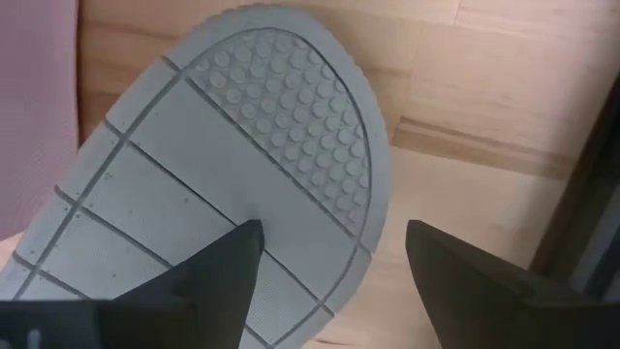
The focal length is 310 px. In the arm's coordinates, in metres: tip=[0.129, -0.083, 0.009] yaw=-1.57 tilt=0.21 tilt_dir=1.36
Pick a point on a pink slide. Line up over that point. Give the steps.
Pink slide: pixel (37, 20)
Spot straight below the gripper: (341, 220)
Offset right in the image ≈ -0.120 m
Offset up in the image ≈ 0.070 m
Image right, in the arm's axes = (cos(yaw), sin(yaw)) = (cos(-1.57), sin(-1.57)) = (0.001, -1.000)
Image up, in the arm's axes = (-sin(yaw), cos(yaw)) = (1.000, 0.001)
Move = offset right · image right + offset up · image up = -0.120 · (0.001, -1.000) + 0.070 · (1.000, 0.001) = (0.070, 0.120) m
Goal = tip + move = (0.129, -0.083) + (0.070, 0.120) = (0.199, 0.037) m
Length of the move = √(0.070² + 0.120²) = 0.139 m
Already lined up (within 0.02 m)? 0.139 ≥ 0.02, so no
